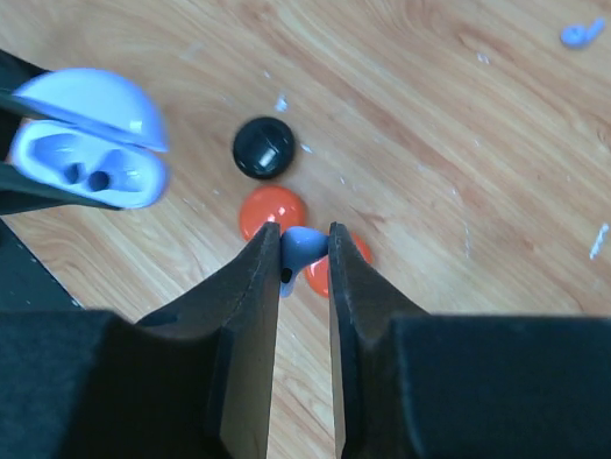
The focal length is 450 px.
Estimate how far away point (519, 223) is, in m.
0.323
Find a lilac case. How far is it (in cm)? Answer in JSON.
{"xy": [91, 150], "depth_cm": 14.8}
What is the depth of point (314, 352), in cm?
32.7
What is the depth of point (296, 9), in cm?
37.5
